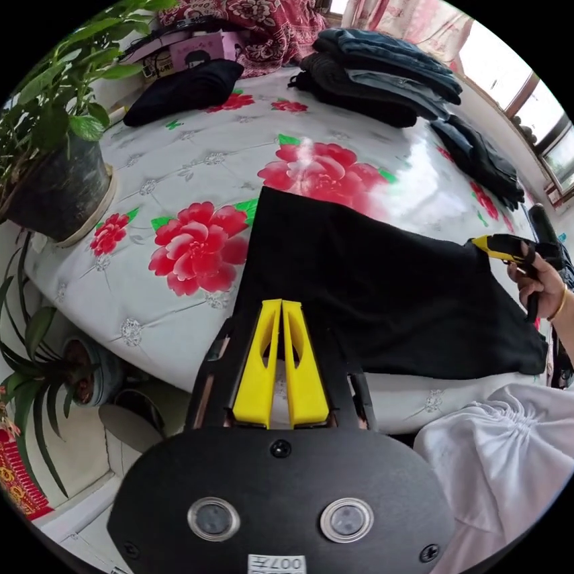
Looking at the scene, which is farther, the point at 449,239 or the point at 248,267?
the point at 449,239

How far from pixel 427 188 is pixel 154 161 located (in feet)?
1.96

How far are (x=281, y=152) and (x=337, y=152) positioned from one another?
0.11m

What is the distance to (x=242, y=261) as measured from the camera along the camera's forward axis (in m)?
0.24

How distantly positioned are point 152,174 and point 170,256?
0.21m

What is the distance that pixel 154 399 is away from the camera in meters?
0.61

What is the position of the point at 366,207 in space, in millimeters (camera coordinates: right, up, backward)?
(132, 134, -285)

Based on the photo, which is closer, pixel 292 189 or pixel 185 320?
pixel 185 320

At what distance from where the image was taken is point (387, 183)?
0.31m

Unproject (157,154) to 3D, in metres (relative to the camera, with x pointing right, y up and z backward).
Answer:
(-0.277, 0.291, -0.296)

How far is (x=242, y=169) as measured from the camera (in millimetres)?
287

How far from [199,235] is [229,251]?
0.178 feet

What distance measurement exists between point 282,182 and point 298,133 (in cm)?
17.1

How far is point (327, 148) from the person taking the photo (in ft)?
1.06

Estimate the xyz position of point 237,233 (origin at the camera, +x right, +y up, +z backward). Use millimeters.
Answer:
(-67, 74, -251)

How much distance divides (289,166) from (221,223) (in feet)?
0.52

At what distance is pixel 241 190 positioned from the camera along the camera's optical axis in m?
0.27

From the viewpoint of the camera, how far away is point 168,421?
1.828 ft

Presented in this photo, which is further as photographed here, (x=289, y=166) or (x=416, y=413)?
(x=289, y=166)

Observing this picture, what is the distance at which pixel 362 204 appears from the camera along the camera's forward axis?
285 millimetres

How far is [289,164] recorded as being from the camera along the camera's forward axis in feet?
0.97
